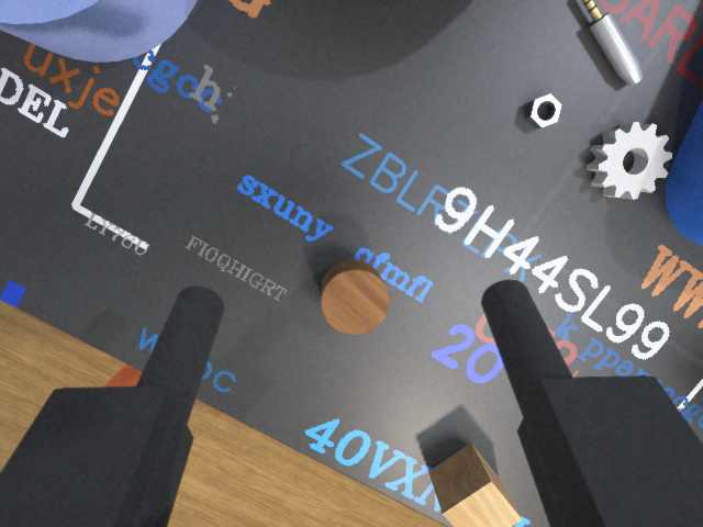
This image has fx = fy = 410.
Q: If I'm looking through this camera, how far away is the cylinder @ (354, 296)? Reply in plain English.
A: The distance between the camera and the cylinder @ (354, 296) comes out to 18.5cm.
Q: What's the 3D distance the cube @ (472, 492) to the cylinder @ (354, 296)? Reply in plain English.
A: The distance separating the cube @ (472, 492) and the cylinder @ (354, 296) is roughly 11.7cm.
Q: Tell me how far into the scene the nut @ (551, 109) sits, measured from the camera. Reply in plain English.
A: The nut @ (551, 109) appears at a camera distance of 18.9cm.
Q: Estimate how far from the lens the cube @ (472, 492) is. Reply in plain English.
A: The camera is separated from the cube @ (472, 492) by 20.4cm.
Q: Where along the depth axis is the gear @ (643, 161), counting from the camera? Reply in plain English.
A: The distance from the camera to the gear @ (643, 161) is 19.5cm.
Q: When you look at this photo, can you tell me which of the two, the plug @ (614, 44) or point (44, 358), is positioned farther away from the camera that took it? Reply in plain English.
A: Of the pair the plug @ (614, 44) and point (44, 358), the one farther out is point (44, 358).
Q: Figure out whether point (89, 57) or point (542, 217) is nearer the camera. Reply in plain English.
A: Between point (542, 217) and point (89, 57), the lens is nearest to point (89, 57).
